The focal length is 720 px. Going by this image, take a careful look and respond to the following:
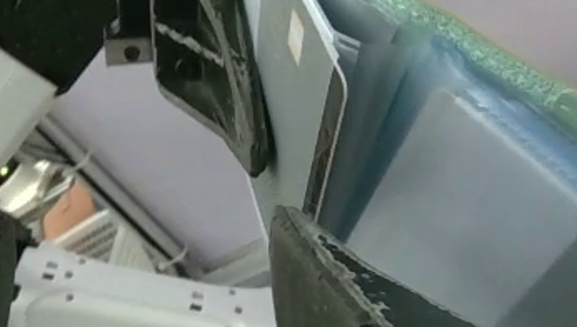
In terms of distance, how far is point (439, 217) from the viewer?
6.18 inches

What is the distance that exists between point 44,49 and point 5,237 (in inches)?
9.54

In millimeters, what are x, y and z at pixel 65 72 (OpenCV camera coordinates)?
(-114, -46, 355)

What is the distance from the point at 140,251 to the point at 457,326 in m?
0.808

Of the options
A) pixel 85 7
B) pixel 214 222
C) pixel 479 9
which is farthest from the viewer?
pixel 214 222

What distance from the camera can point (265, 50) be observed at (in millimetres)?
189

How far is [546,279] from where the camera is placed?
0.459 ft

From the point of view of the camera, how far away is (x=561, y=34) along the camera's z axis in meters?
0.708

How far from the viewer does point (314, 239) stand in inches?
4.85

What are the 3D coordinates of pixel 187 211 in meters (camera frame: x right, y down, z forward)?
(-0.123, 0.057, 0.863)

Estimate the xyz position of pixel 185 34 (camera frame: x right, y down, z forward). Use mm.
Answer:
(-34, -43, 237)

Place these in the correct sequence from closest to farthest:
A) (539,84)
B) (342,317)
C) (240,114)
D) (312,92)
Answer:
(342,317) → (539,84) → (312,92) → (240,114)

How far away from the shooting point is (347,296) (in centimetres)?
9.9

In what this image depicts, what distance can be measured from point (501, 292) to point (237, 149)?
84 millimetres

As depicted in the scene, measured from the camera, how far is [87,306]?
47.6cm

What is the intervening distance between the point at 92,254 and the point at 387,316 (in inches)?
34.03

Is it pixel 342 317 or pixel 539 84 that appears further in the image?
pixel 539 84

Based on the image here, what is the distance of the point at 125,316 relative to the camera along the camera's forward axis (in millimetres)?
480

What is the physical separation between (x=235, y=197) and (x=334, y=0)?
70.3 centimetres

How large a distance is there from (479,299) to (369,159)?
1.43 inches

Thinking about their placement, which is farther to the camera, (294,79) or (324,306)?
(294,79)

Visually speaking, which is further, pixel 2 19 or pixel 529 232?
pixel 2 19

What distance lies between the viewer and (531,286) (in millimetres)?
144
